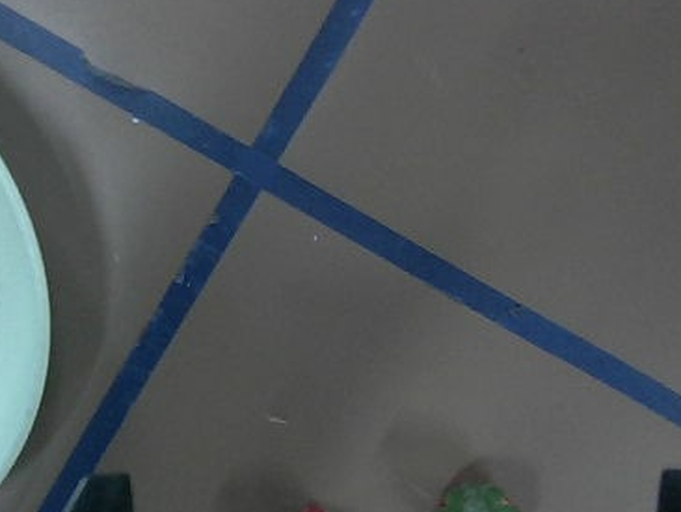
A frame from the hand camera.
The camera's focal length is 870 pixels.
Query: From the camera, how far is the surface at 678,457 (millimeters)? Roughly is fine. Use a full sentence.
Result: The distance from the camera to the surface at 678,457 is 313 mm.
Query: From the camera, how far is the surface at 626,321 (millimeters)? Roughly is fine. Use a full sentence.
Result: The distance from the camera to the surface at 626,321 is 299 mm.
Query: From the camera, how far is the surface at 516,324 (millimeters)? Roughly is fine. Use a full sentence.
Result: The distance from the camera to the surface at 516,324 is 297 mm.
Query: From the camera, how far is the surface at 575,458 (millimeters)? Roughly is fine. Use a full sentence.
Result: The distance from the camera to the surface at 575,458 is 311 mm.
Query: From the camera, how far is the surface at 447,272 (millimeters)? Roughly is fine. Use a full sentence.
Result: The distance from the camera to the surface at 447,272 is 291 mm.
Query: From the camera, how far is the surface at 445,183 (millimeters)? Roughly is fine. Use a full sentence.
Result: The distance from the camera to the surface at 445,183 is 284 mm.
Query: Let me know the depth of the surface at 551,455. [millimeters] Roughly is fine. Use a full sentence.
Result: The distance between the lens and the surface at 551,455 is 311 mm.
